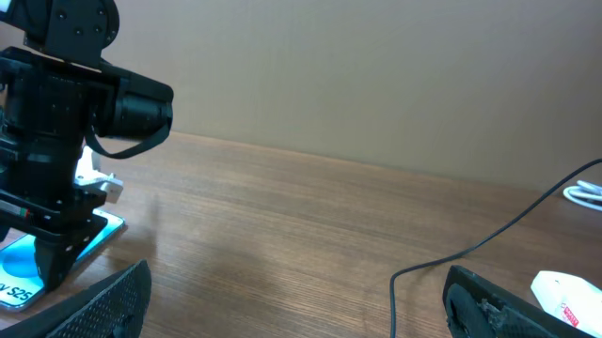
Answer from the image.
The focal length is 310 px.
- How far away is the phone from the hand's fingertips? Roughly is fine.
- 34 cm
